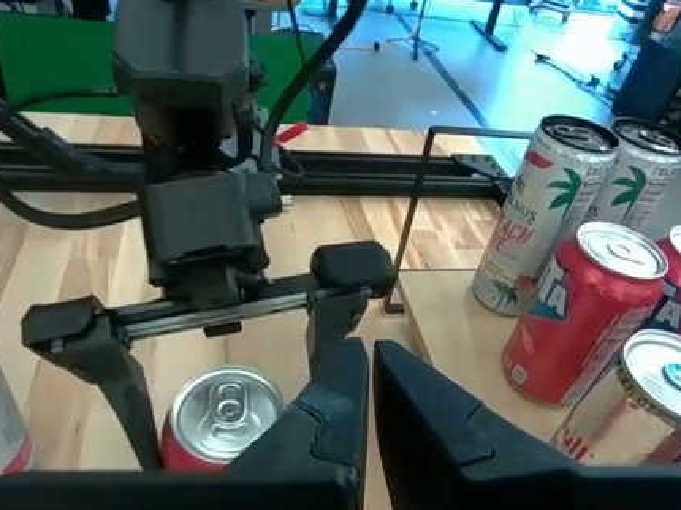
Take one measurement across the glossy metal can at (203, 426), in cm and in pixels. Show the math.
True size: about 5.8 cm
Edges: (165, 461), (261, 376)
Apparent size = sqrt((261 - 165)^2 + (461 - 376)^2) = 128 px
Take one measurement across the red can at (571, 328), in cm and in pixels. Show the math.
True size: about 12.8 cm
Edges: (529, 393), (636, 232)
Apparent size = sqrt((636 - 529)^2 + (393 - 232)^2) = 193 px
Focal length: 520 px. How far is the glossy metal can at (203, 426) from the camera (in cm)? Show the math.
Distance = focal length * true size / apparent size = 520 * 5.8 / 128 = 23.6 cm
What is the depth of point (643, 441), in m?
0.216
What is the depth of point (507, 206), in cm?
39.2
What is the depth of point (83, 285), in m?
0.456
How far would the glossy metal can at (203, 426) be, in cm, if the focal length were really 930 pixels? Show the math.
Distance = focal length * true size / apparent size = 930 * 5.8 / 128 = 42.1 cm
